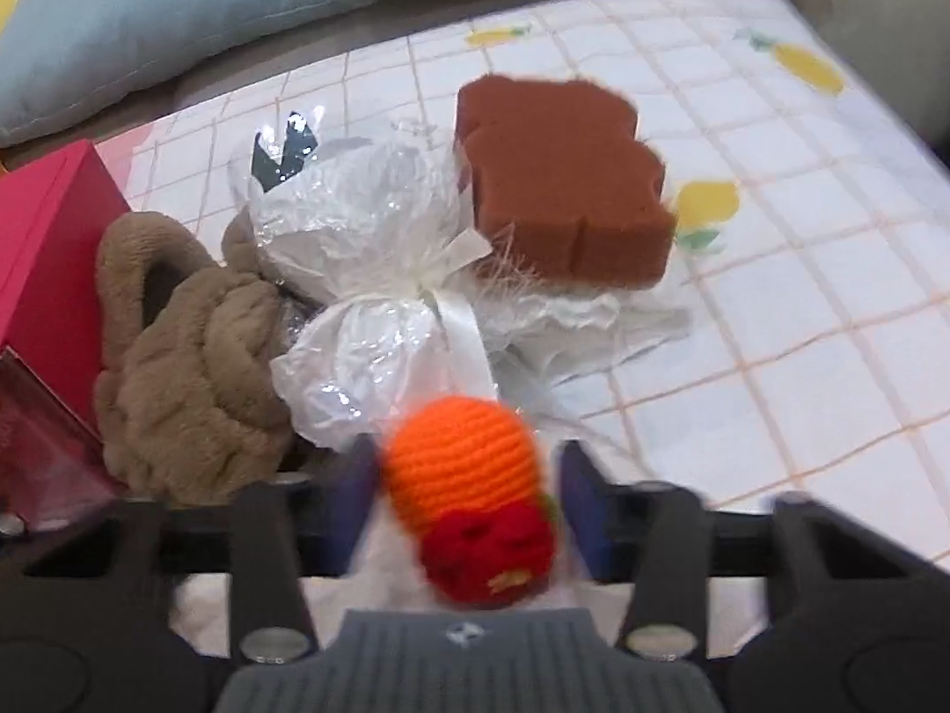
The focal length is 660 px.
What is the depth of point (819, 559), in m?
0.07
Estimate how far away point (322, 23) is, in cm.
53.1
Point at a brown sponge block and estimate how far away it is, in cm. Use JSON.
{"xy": [566, 183], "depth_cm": 21.9}
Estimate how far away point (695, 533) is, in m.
0.08
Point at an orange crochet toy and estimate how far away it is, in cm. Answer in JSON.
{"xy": [463, 461], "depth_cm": 13.8}
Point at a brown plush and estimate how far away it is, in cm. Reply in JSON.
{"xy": [194, 422], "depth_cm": 18.0}
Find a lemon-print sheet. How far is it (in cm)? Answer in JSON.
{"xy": [868, 358], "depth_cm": 22.1}
